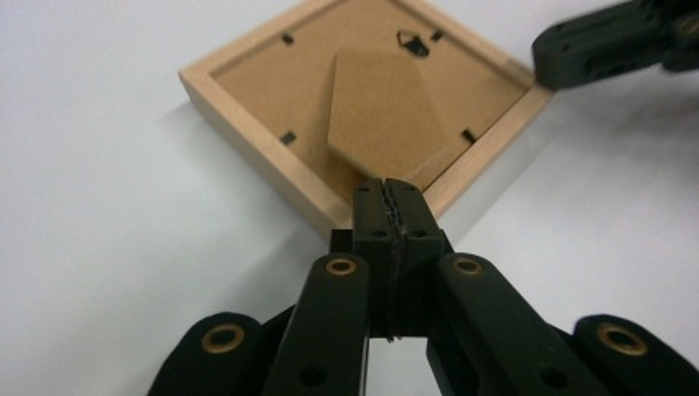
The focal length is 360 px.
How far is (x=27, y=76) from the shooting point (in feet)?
0.606

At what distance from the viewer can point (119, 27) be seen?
204 mm

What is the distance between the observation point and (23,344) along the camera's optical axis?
0.129m

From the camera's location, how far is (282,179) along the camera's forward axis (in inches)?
5.41

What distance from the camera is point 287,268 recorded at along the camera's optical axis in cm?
14.7

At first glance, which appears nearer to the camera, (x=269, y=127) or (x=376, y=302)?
(x=376, y=302)

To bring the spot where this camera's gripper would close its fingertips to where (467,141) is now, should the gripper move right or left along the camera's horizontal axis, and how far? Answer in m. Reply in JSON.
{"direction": "right", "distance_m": 0.039}

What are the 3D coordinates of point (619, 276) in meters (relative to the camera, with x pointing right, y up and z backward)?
(0.117, -0.034, -0.152)

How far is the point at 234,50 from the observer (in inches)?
6.19

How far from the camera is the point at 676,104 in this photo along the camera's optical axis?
0.200 meters

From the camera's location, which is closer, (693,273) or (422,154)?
(422,154)

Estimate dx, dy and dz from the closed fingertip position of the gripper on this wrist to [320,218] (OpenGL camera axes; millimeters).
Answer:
(-21, -1, -20)

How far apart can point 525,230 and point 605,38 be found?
0.080 metres

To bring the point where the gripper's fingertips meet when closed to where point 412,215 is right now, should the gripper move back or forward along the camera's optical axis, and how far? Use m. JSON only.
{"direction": "back", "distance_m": 0.027}

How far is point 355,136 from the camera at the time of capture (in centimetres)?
12.7

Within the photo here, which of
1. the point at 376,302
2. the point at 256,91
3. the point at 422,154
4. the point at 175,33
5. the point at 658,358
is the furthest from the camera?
the point at 175,33

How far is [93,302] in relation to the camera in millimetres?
137

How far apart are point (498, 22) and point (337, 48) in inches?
4.78

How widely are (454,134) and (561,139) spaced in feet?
0.249

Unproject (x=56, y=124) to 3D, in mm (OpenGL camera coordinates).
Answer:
(-142, 36, -173)

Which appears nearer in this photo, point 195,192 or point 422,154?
point 422,154

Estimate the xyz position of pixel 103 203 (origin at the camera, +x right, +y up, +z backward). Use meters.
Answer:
(-0.107, -0.003, -0.155)

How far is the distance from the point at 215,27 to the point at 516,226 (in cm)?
19.6

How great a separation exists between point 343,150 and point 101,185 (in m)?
0.115

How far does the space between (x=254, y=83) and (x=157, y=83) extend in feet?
0.228

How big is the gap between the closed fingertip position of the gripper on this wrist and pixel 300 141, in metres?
0.051

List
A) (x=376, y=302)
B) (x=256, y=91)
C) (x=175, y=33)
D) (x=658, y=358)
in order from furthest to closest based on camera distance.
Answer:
(x=175, y=33)
(x=256, y=91)
(x=376, y=302)
(x=658, y=358)
